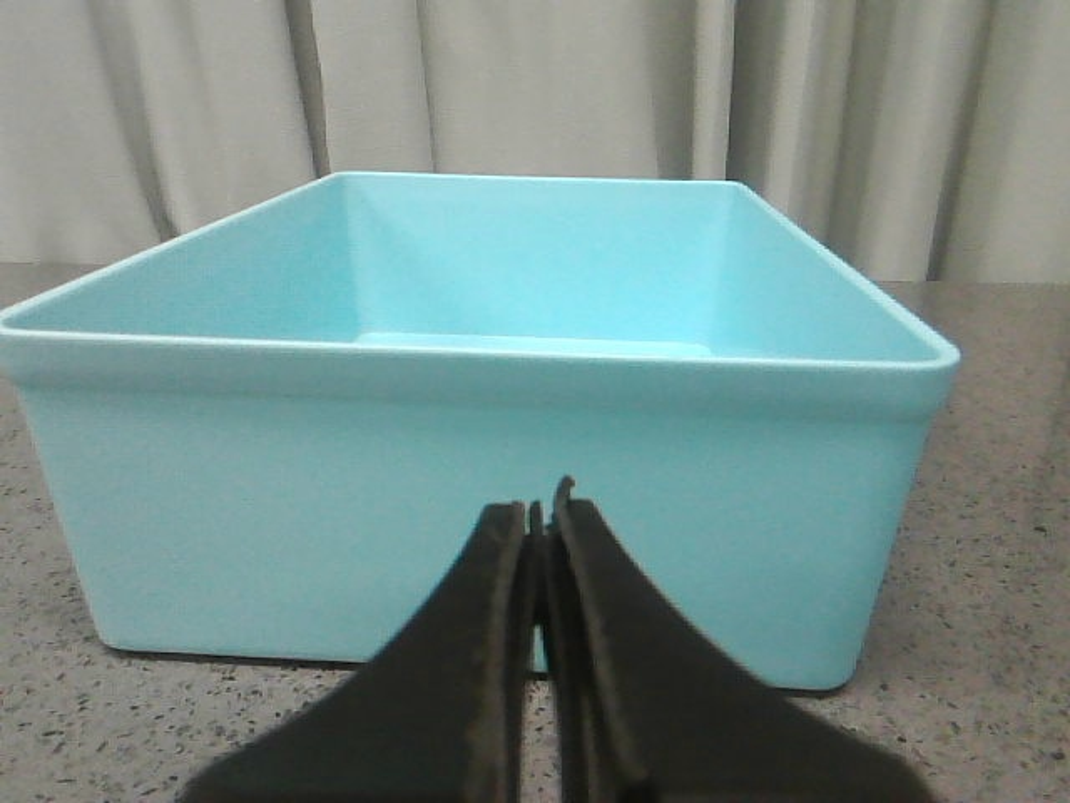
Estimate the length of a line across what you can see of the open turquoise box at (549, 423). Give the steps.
Real size ≈ 22.1 cm
Edge pixels: (17, 392), (924, 446)
Size in pixels = √((924 − 17)² + (446 − 392)²) = 909 px
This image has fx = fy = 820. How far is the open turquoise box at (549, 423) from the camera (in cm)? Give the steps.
Depth = focal length × real size / size in pixels = 820 × 22.1 / 909 = 19.9 cm
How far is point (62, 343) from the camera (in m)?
0.196
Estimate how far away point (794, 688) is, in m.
0.230
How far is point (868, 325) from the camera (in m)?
0.238
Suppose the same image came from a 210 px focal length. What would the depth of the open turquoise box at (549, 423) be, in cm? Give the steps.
Depth = focal length × real size / size in pixels = 210 × 22.1 / 909 = 5.1 cm
